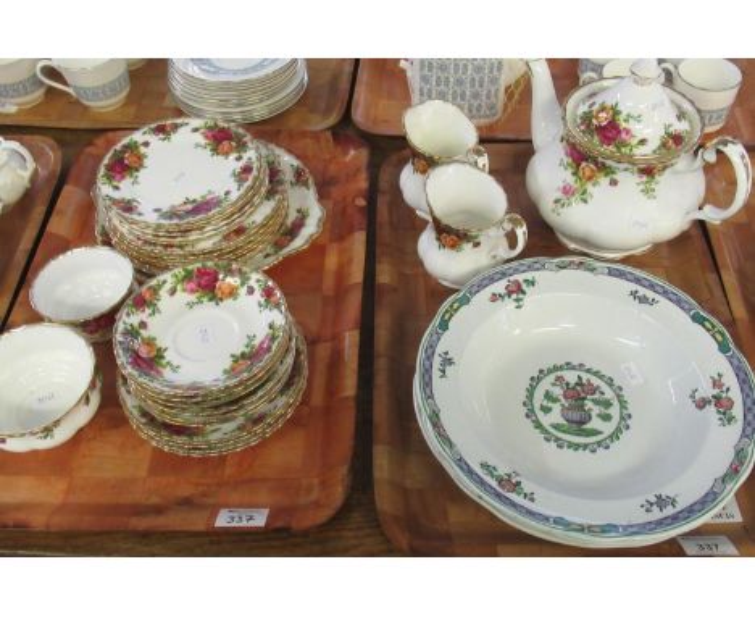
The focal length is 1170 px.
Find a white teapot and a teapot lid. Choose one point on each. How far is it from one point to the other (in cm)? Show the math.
White teapot: at (623, 162), depth ≈ 101.0 cm
Teapot lid: at (633, 118), depth ≈ 100.4 cm
Gap in the image plane ≈ 3.7 cm
Depth gap = 101.0 − 100.4 = 0.6 cm
Straight-line distance = √(gap in the image plane² + depth gap²) = √(3.7² + 0.6²) = 3.7 cm
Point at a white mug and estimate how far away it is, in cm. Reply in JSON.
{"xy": [467, 225], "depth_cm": 107.5}
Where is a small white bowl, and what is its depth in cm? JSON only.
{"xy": [84, 289], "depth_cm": 108.0}
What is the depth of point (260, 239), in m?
1.09
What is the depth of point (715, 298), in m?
1.08
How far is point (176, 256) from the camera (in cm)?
107.1
